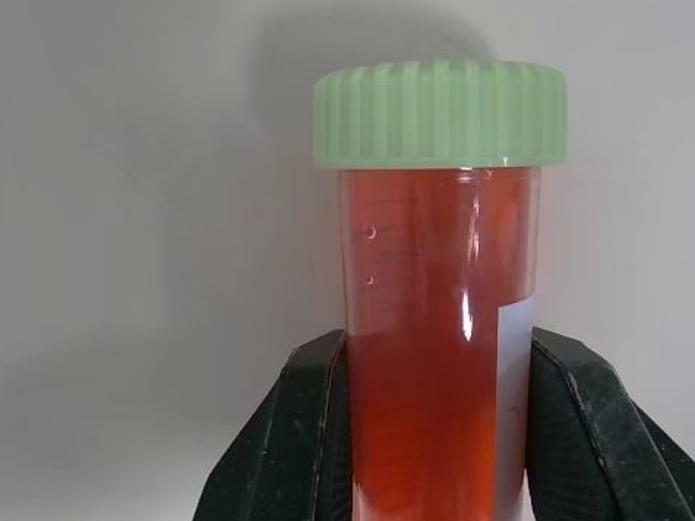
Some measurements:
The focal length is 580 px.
How far is it from the red test tube located at column 436, row 309 over to pixel column 344, row 174? Report lengths in centimeters. -> 2.4 cm.
Please report the distance between the lens and the red test tube located at column 436, row 309. Report lengths in centimeters. -> 8.0 cm.
Find the distance between pixel column 520, row 9 and the camera. Report lengths in centimeters. -> 9.3 cm.
